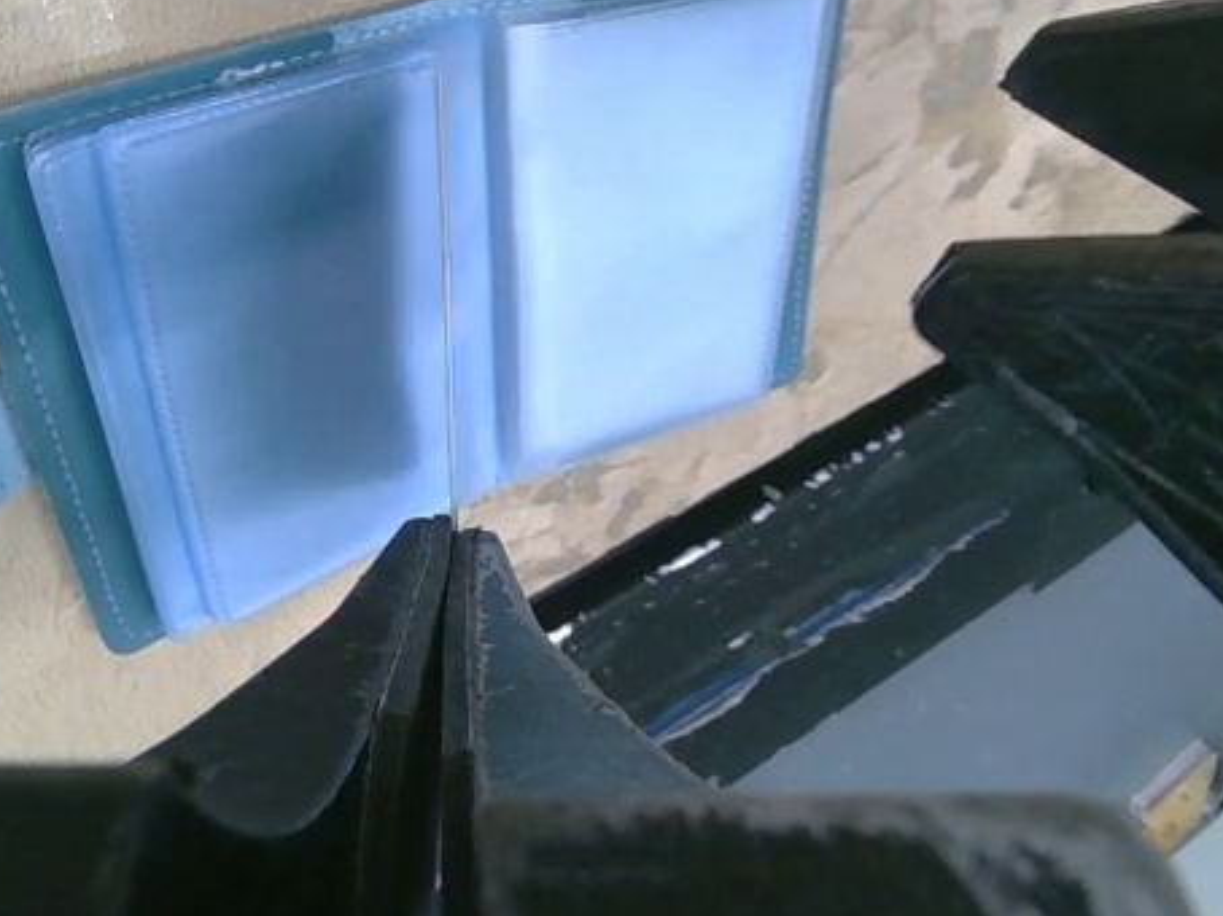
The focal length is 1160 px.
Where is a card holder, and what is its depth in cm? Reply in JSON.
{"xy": [389, 251], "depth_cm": 19.2}
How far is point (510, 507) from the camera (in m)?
0.253
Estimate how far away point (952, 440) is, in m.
0.335
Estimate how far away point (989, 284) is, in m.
0.131
